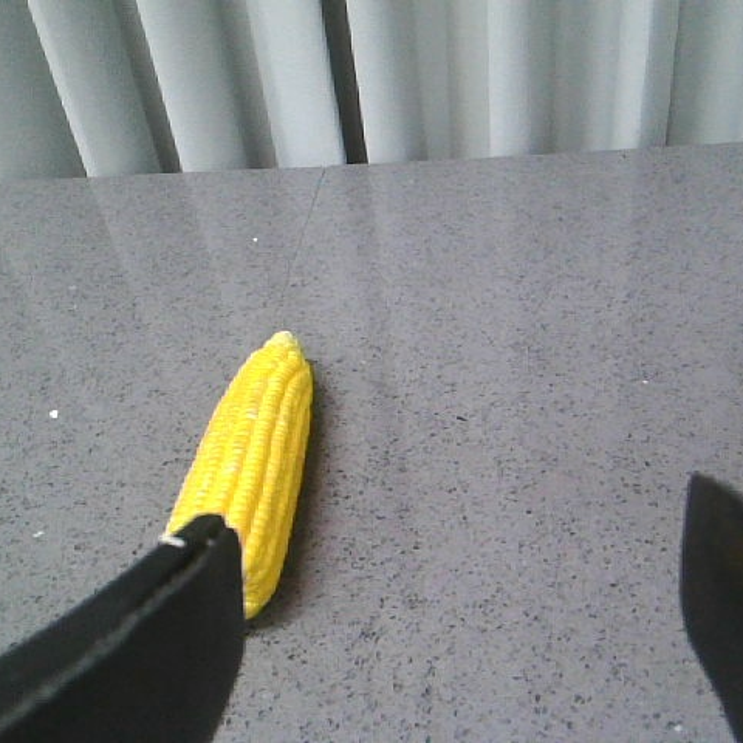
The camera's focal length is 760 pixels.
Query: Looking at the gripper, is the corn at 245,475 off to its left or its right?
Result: Left.
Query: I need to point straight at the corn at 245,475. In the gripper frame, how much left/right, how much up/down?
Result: 9.1 centimeters left and 9.0 centimeters down.
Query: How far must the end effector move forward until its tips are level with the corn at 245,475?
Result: 18.3 centimeters.
